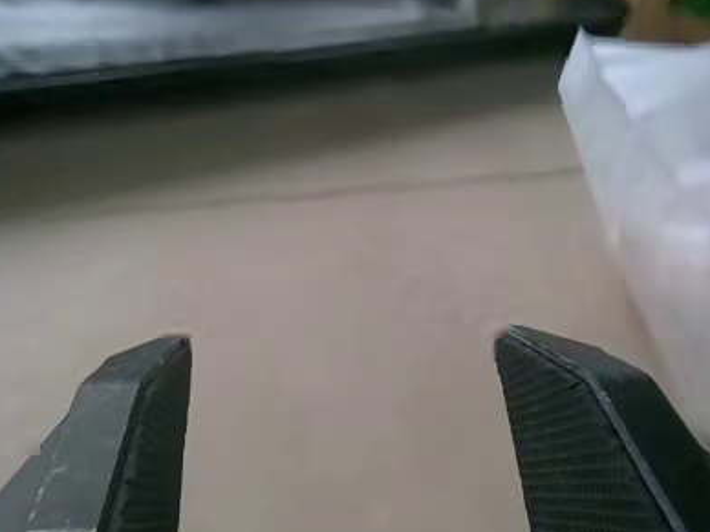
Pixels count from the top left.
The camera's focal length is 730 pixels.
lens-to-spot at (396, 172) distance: 26.8 centimeters
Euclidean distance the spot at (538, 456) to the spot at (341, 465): 8.0 centimeters
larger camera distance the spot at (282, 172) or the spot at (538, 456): the spot at (282, 172)
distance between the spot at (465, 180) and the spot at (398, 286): 6.9 centimeters
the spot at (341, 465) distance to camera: 16.3 centimeters
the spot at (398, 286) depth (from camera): 22.3 centimeters
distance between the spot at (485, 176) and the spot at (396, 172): 3.5 centimeters
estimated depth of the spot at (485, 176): 27.9 centimeters
